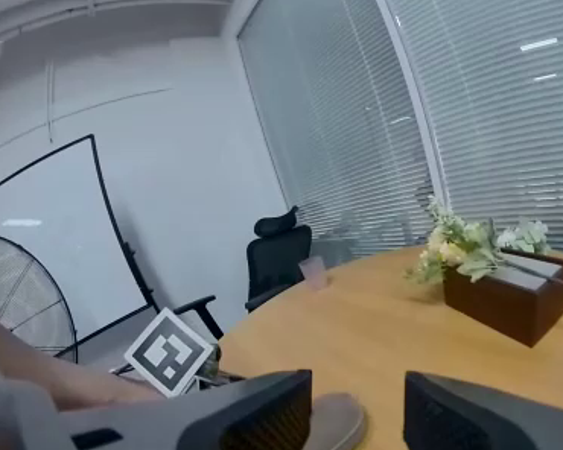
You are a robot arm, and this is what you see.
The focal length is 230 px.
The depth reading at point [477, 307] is 0.27 m.
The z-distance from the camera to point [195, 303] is 1.21 m.
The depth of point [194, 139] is 1.56 m.
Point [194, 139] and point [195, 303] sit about 1.03 m from each other.
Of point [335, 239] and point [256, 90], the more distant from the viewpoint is point [256, 90].
